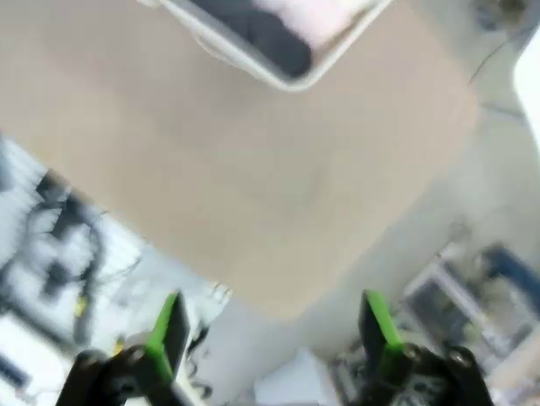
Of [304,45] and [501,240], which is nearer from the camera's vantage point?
[304,45]

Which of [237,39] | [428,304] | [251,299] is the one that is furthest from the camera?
[428,304]

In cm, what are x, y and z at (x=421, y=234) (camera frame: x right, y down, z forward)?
(90.4, 18.5, 173.5)

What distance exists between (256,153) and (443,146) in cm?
35.3

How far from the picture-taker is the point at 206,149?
47.4 centimetres

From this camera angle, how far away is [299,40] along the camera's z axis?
356 mm

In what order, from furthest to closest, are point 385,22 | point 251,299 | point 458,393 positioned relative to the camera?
point 251,299
point 385,22
point 458,393

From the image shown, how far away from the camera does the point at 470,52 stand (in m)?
1.361

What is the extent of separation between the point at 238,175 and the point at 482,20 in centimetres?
177.1

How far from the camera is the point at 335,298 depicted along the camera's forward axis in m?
1.799

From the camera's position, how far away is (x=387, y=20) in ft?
1.391

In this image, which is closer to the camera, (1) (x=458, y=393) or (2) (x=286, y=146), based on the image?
(1) (x=458, y=393)

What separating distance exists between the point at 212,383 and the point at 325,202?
6.317ft

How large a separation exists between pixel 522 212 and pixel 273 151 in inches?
93.35

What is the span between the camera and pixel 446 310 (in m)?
1.760

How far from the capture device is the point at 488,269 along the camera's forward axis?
2.015 metres

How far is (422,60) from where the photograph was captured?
459mm

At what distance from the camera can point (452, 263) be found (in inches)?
74.16

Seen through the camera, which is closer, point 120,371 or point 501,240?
point 120,371

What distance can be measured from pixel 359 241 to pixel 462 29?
1515 millimetres

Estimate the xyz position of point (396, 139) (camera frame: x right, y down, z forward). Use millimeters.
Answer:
(219, -111, 514)

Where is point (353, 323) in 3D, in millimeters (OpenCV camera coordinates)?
(546, 779, 1914)

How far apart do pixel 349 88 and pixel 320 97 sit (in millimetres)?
51
